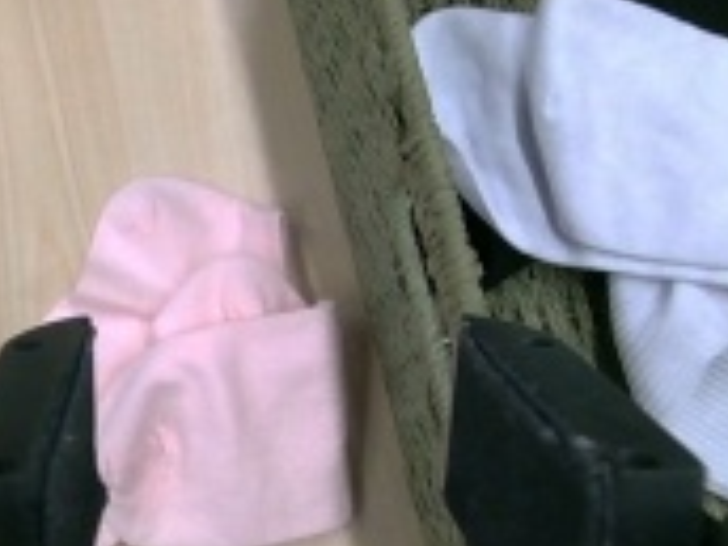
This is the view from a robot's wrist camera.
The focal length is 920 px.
Give the depth of the white socks near <700, 184> relative to the camera. Give it in mm. Roughly is fine. Just the number.
330
From this vantage point, how far off is the spot at <277, 378>, in mm? Roughly is fine. Just the number.
311
How far is the white socks near <700, 184> away from the pink socks near <217, 399>, in mm? Roughly is fine. Just the number.
175
